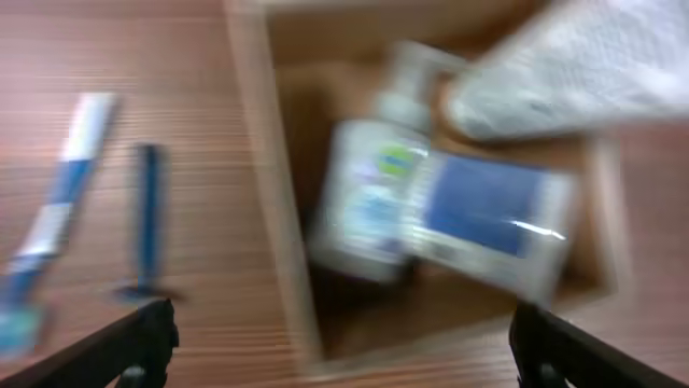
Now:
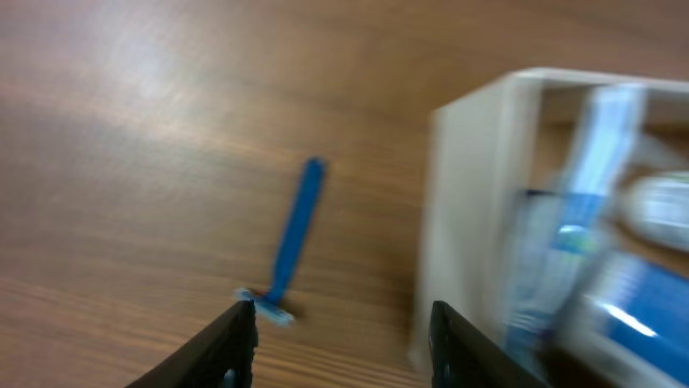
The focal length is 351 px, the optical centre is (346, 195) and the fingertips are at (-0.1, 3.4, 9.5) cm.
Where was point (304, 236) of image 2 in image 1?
[155, 221]
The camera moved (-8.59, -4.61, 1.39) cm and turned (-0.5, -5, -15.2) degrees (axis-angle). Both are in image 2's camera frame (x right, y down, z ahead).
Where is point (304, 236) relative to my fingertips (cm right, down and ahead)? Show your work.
Same point in image 1: (155, 221)
Lens distortion: small
Corrected for the turn = (155, 221) rotated by (0.5, 5, 15.2) degrees = (193, 172)
Shift in x = 193 - 304 = -111 px
Pixels from centre = 193 - 346 = -153 px
Depth = (focal length * move right - pixels from centre * move ahead) / shift = (351 * (-8.59) - (-153) * 1.39) / (-111) = (-3015.09 - (-212.67)) / (-111) = -2802.42 / (-111) = 25.2 cm
Right of the camera = (x - centre x) * depth / focal length = (304 - 346) * 25.2 / 351 = -3.0 cm
Down from the camera = (y - centre y) * depth / focal length = (236 - 195) * 25.2 / 351 = 2.9 cm
Offset = (right, down, depth) - fingertips = (-3.0, 2.9, 25.2) - (-0.1, 3.4, 9.5) = (-2.9, -0.5, 15.7) cm
Between the fingers? no
